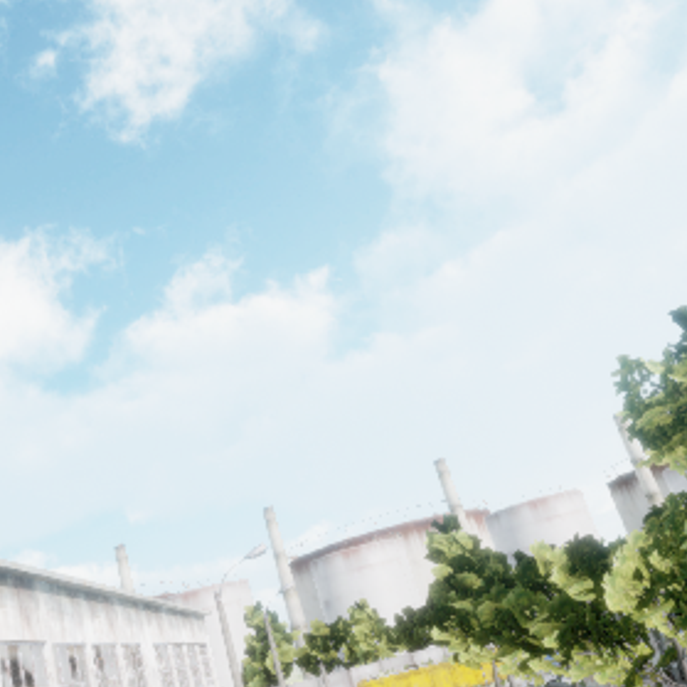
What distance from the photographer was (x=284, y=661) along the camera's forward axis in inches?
2803

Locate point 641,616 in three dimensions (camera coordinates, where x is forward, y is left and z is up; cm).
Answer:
(1989, -690, -669)

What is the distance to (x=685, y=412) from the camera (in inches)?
631

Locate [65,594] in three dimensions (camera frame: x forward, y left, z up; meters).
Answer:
(25.40, 9.64, -8.74)

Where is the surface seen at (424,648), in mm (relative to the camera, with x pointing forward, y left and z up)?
(76162, -7115, -29753)

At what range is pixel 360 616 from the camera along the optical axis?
244ft

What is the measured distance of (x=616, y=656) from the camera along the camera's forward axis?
20.5m

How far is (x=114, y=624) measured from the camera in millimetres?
30307

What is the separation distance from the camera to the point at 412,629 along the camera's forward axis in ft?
250

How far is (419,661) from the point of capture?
7118 cm

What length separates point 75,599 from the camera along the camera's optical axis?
26.3 m

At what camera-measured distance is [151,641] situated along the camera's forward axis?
117 feet

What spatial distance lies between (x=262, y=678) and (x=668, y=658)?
5775 centimetres
